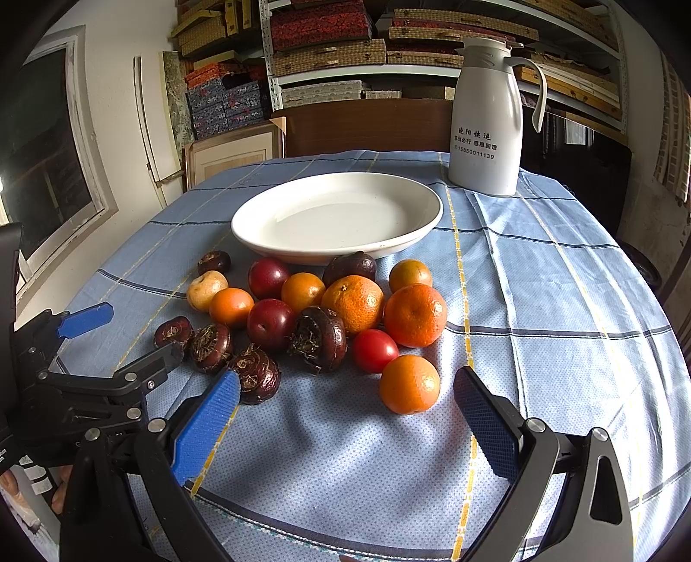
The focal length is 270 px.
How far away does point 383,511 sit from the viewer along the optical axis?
106 millimetres

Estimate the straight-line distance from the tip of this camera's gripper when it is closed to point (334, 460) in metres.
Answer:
0.060

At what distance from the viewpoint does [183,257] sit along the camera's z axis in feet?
1.066

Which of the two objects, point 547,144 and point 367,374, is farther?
point 547,144

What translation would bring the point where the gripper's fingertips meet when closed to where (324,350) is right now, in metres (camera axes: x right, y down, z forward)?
(-0.015, -0.002, 0.032)

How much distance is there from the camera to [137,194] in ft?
3.296

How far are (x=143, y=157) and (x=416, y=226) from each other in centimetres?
149.3

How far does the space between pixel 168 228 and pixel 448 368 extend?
511 mm

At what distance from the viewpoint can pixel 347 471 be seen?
12.6 cm

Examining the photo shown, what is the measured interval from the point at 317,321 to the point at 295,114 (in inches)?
50.92

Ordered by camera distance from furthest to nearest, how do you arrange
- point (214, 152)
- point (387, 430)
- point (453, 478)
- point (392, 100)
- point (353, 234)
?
point (214, 152) → point (392, 100) → point (353, 234) → point (387, 430) → point (453, 478)

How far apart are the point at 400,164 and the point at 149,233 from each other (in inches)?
21.76

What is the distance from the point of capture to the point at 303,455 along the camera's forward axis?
135 mm

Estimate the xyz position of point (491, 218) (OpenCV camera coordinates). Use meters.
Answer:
(0.205, -0.108, 0.328)

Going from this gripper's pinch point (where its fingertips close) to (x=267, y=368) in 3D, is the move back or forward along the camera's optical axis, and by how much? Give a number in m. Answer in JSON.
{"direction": "forward", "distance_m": 0.035}

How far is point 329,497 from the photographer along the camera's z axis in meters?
0.115

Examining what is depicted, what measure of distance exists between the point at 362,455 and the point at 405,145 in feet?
4.092

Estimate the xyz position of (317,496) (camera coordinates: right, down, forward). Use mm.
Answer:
(-17, 111, 115)

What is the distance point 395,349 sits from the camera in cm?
16.8

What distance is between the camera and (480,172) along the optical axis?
38.4cm

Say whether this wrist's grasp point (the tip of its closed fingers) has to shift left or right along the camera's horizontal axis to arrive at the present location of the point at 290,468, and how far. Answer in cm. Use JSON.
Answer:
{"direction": "left", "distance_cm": 3.4}

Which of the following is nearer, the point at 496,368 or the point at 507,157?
the point at 496,368

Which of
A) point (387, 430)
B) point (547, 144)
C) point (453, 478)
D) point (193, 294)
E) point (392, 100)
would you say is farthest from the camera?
point (547, 144)

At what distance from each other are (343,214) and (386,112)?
98.1 centimetres

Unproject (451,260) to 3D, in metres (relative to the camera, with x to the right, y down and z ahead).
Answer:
(0.110, -0.036, 0.266)

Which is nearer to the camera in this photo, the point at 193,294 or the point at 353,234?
the point at 193,294

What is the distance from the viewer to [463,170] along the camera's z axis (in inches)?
16.09
